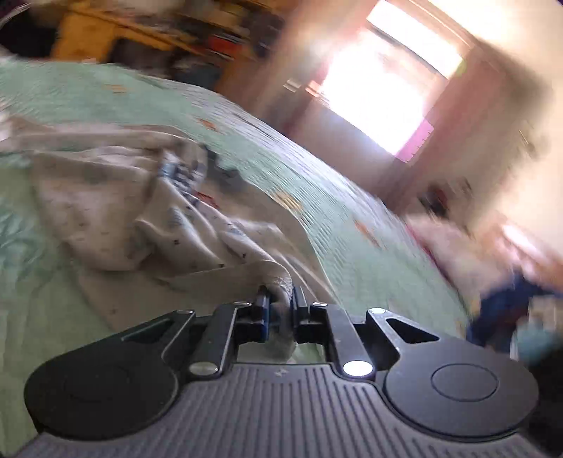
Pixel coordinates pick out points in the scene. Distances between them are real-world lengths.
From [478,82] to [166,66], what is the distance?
9.928 feet

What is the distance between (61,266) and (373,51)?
333.1cm

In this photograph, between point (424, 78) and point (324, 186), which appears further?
point (424, 78)

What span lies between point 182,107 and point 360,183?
6.511ft

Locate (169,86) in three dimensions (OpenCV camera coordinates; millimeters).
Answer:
(-481, -615, 935)

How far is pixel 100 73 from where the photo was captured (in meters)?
0.564

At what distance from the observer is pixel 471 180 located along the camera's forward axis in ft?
6.850

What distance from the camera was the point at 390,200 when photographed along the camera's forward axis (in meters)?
2.356

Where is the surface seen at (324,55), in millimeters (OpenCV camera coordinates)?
(396, -1616, 2033)

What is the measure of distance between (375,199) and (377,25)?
8.010 feet

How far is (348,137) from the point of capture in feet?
7.593

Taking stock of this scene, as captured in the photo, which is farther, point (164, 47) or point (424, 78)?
point (424, 78)

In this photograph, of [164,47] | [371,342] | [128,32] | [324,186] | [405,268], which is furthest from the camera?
[164,47]

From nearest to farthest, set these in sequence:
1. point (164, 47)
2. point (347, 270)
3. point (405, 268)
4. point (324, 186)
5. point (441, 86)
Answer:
point (347, 270) → point (405, 268) → point (324, 186) → point (164, 47) → point (441, 86)

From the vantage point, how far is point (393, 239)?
86.3 centimetres

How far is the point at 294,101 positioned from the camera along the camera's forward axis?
221.8 cm

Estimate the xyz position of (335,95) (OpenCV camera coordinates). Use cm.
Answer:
(52.9, -132.5, 232.6)

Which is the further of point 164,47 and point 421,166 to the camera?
point 421,166

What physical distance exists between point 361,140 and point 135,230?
8.023 ft

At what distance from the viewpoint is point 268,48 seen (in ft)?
6.540

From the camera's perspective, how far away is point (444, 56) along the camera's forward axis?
2031mm

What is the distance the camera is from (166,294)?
6.41 inches

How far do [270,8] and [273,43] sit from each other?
36.4 centimetres
